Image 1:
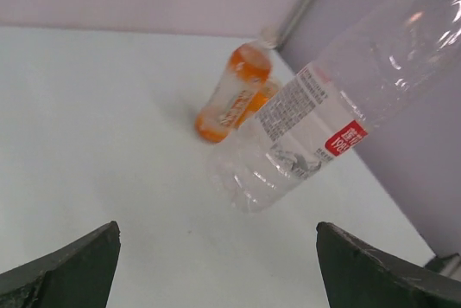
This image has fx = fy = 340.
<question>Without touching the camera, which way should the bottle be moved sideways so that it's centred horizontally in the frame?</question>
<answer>Left.</answer>
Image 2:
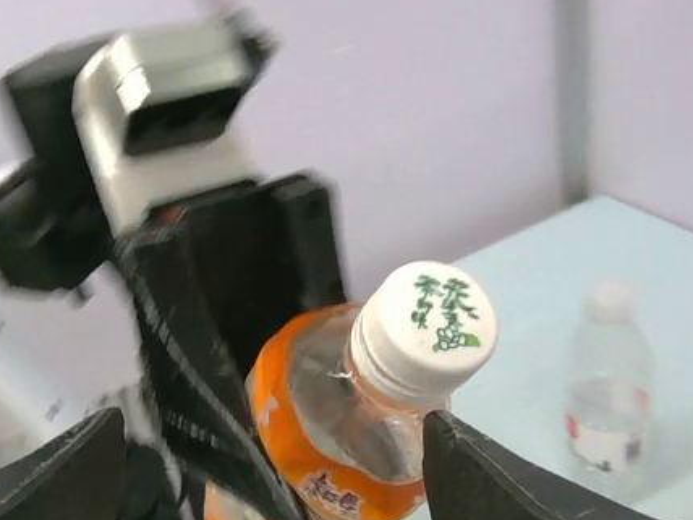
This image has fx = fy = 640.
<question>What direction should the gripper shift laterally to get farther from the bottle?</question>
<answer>Left.</answer>
